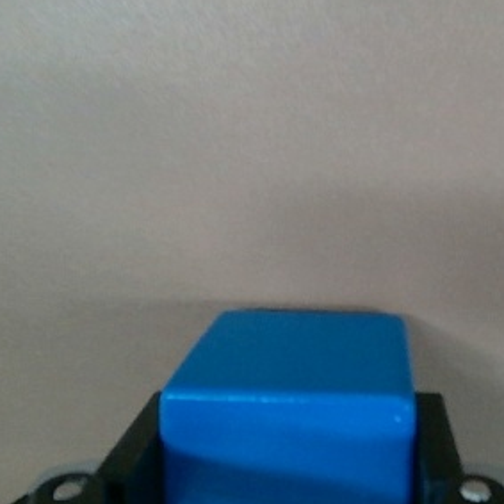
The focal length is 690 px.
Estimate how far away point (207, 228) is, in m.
0.185
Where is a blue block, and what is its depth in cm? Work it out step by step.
Position in the image: (289, 417)
Endpoints: (166, 457), (412, 457)
Apparent size = 412 - 166 = 246 px
Actual size ≈ 4.8 cm
Distance = focal length * actual size / apparent size = 690 * 4.8 / 246 = 13.5 cm
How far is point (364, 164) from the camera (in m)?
0.180
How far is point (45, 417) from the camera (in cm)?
19.6
